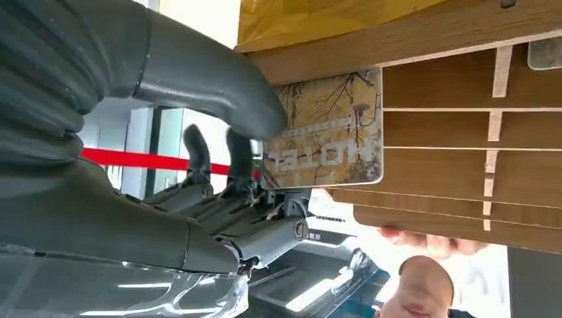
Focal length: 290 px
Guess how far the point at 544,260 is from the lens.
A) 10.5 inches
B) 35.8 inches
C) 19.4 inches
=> A) 10.5 inches
